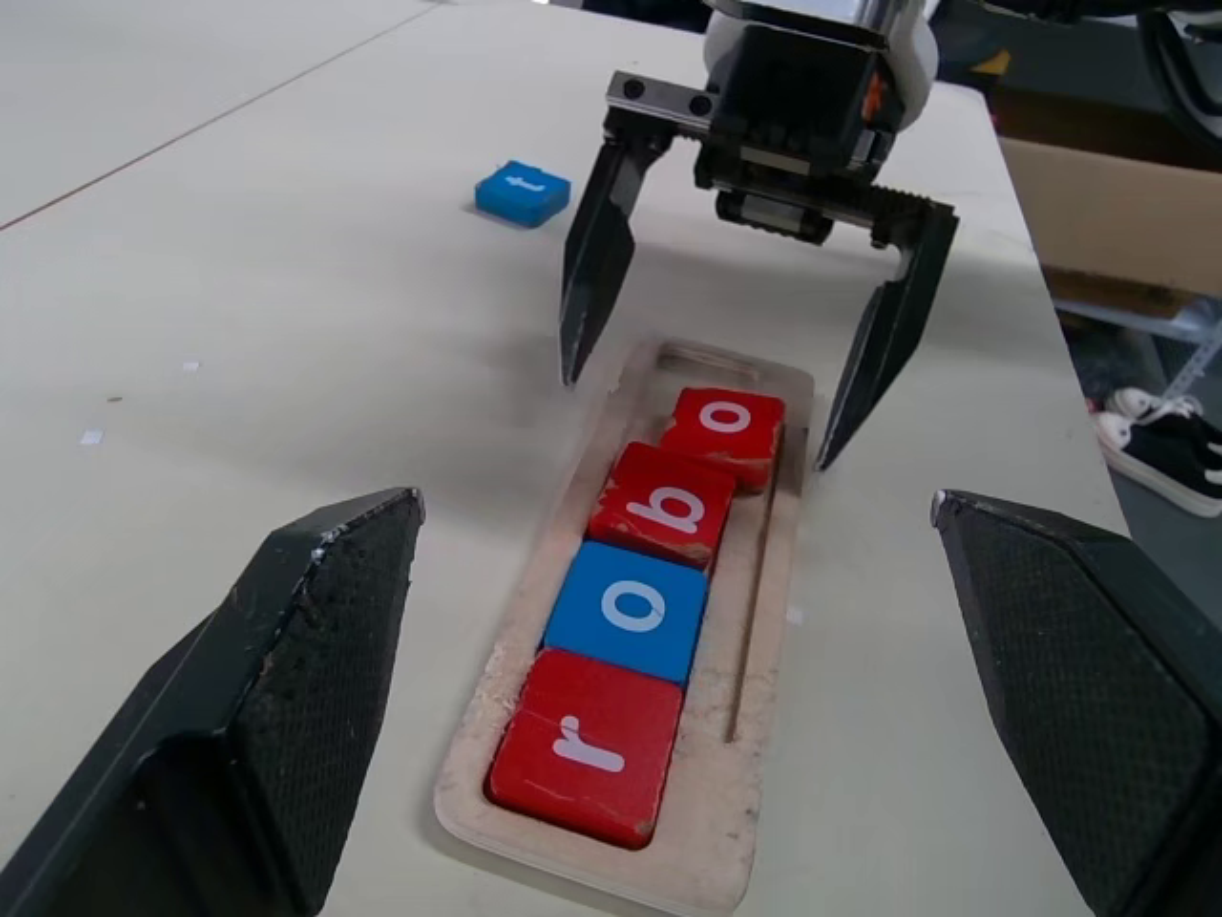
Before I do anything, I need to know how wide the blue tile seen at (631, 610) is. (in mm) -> 31 millimetres
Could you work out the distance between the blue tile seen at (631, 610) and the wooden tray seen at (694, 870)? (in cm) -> 5.4 centimetres
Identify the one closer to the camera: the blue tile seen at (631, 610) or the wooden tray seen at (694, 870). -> the wooden tray
